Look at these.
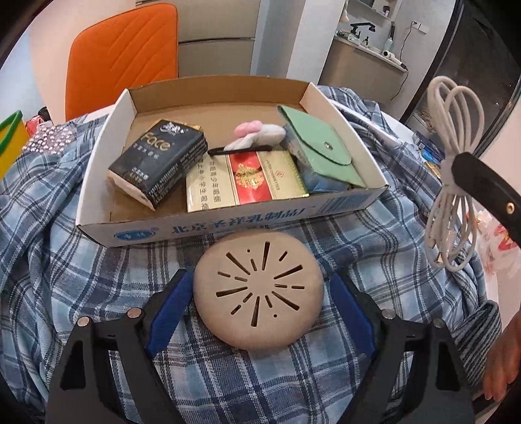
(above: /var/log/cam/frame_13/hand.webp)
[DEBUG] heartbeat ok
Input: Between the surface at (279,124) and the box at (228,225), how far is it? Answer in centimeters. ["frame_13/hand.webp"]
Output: approx. 15.3 cm
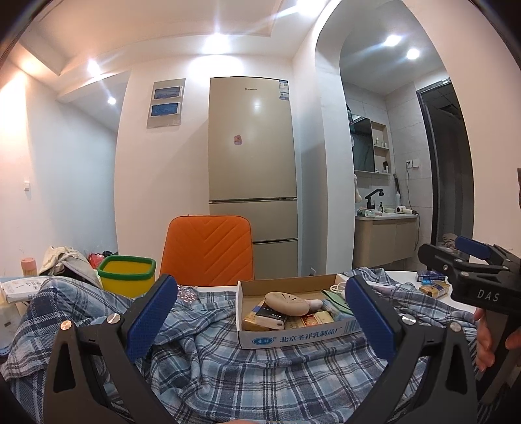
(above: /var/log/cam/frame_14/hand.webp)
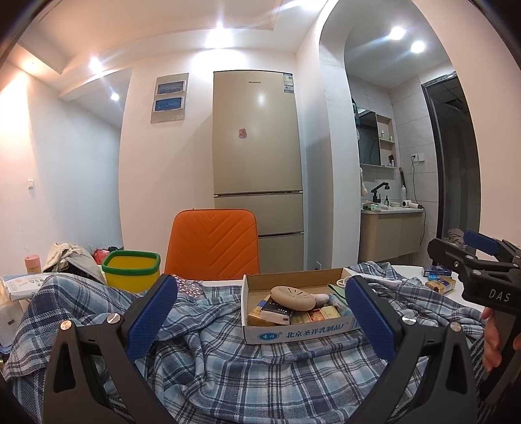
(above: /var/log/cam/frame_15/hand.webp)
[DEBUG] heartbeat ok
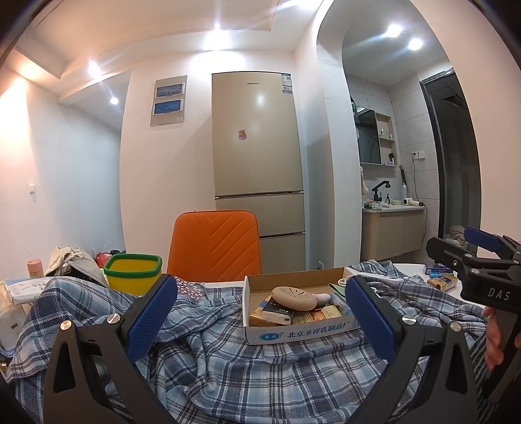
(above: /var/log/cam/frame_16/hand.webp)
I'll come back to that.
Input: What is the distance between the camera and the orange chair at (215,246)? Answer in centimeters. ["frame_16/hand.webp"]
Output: approx. 72.0 cm
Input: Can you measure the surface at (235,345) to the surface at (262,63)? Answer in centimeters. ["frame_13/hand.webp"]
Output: approx. 156.4 cm
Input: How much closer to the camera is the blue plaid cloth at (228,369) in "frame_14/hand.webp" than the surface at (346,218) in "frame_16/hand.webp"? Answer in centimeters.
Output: 112.2 cm
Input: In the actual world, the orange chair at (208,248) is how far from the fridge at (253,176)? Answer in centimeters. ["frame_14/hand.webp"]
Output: approx. 57.3 cm
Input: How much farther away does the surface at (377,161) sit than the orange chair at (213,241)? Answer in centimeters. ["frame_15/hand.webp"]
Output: approx. 102.7 cm
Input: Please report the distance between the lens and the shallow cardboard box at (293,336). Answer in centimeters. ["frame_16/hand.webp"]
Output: approx. 26.6 cm
